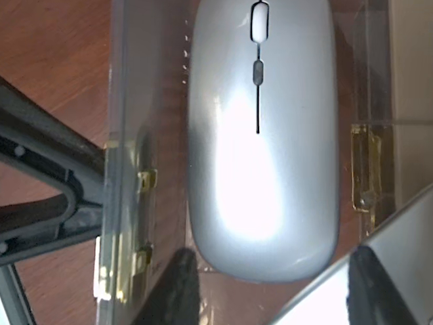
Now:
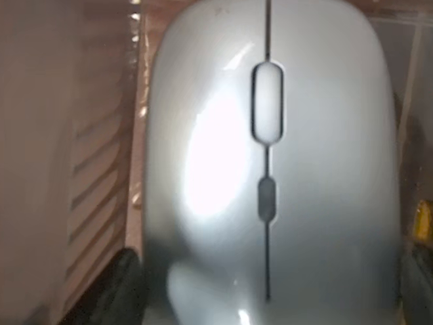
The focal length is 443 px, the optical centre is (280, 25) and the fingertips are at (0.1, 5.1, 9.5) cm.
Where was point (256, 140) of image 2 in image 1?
[253, 41]
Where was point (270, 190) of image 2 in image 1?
[260, 68]
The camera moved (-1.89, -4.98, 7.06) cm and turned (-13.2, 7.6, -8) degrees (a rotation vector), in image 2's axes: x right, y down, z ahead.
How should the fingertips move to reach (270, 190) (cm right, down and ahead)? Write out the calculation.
Match in image 1: (260, 68)
Lens distortion: small
Without the rotation = (260, 68) rotated by (13.2, -7.6, 8) degrees = (201, -42)
Disparity in y = -42 − 190 = -232 px
Pixels from centre = -42 − 25 = -67 px
Depth = (focal length × move down − pixels from centre × move ahead) / disparity = (443 × (-4.98) − (-67) × 7.06) / (-232) = (-2206.14 − (-473.02)) / (-232) = -1733.12 / (-232) = 7.5 cm
Right of the camera ≈ -0.2 cm
Down from the camera ≈ 2.6 cm
Offset = (right, down, depth) − fingertips = (-0.2, 2.6, 7.5) − (0.1, 5.1, 9.5) = (-0.3, -2.5, -2.0) cm
Would closing now pinch that exact spot? no
